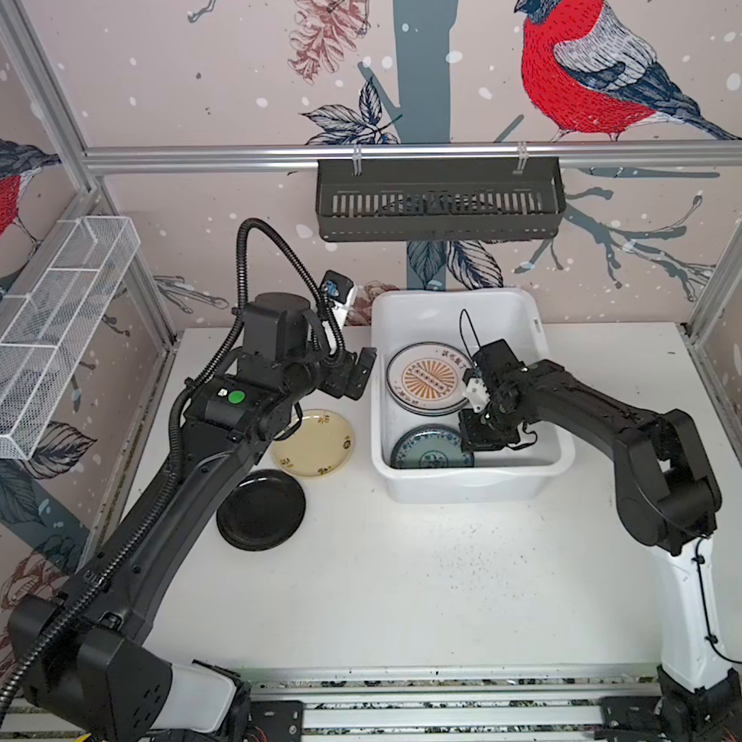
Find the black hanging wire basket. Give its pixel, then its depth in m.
(388, 200), 1.081 m
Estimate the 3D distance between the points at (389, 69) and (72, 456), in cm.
82.7
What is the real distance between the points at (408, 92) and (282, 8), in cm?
21.8
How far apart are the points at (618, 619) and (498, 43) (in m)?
0.903
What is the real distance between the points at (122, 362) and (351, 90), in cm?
68.7
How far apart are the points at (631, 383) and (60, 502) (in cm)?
107.3
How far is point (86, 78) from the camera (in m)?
0.881
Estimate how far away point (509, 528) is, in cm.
94.3
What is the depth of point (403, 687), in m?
0.805
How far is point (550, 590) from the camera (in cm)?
87.4
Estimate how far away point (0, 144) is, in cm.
79.7
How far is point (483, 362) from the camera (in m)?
0.873
